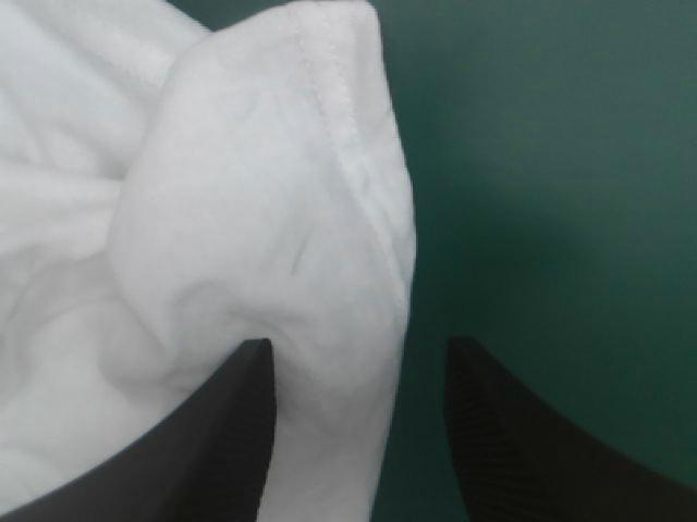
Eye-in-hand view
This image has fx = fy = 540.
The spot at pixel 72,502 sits 6.3cm from the camera.
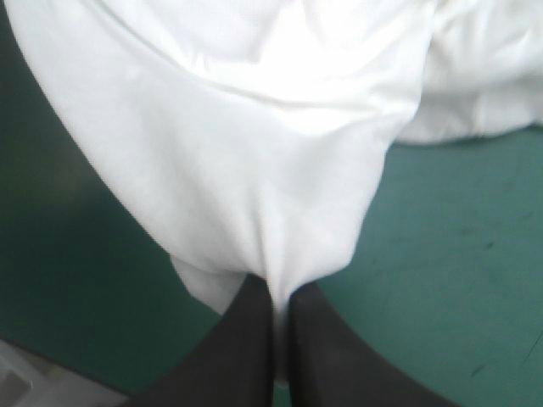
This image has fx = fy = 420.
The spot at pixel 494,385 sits 28.1cm from the camera.
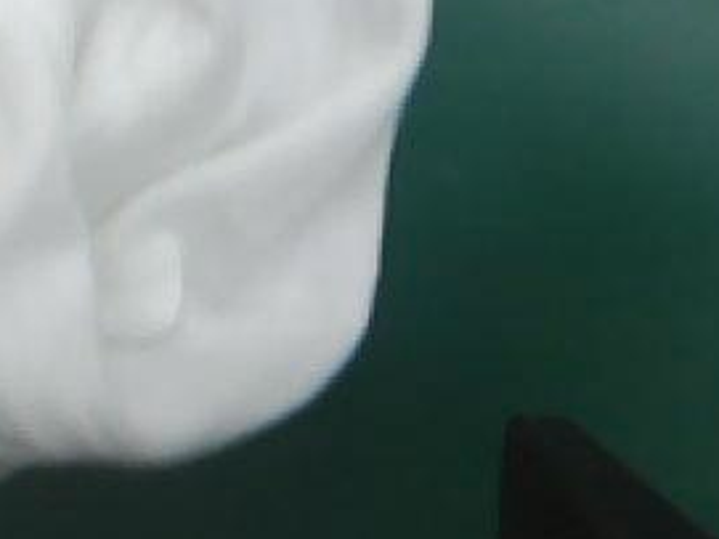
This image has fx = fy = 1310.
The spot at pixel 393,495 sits 15.9cm from the camera.
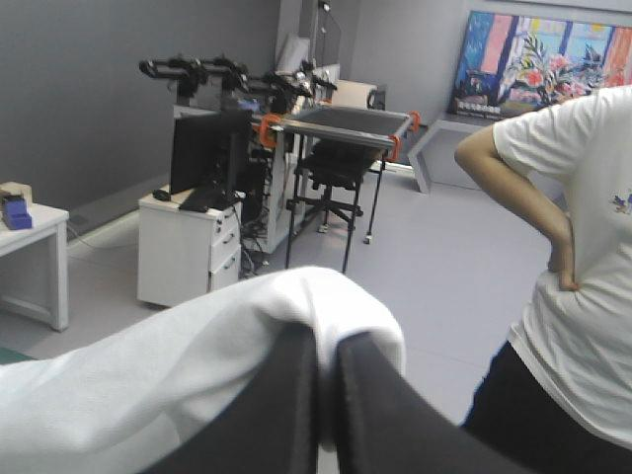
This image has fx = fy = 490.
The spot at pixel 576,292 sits 90.9cm from the camera.
